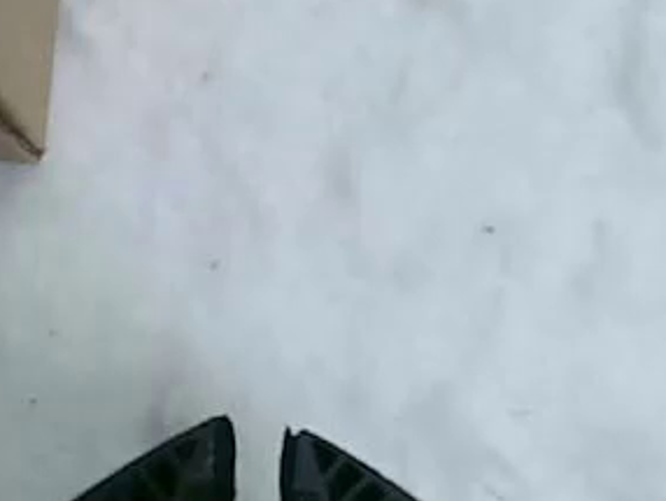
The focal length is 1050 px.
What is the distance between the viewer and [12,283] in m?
0.17

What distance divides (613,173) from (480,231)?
0.084 feet

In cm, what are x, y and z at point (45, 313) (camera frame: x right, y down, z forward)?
(-4.6, 1.0, 16.7)

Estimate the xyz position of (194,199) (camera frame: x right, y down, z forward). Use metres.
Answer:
(-0.023, -0.008, 0.174)

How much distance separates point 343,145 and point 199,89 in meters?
0.03

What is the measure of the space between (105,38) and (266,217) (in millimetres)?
41

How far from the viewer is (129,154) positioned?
0.573 feet

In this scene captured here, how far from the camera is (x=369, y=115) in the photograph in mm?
181

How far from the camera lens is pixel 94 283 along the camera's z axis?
0.17 meters

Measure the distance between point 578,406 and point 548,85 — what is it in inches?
2.18

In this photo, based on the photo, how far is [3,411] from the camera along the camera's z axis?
163 millimetres

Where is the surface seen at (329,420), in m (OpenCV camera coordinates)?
(-0.001, 0.028, 0.170)

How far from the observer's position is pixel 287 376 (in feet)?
0.56

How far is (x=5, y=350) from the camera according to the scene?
0.17 meters

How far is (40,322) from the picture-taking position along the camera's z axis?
0.17 m

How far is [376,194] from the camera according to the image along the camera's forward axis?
0.18 metres

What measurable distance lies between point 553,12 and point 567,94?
0.048ft
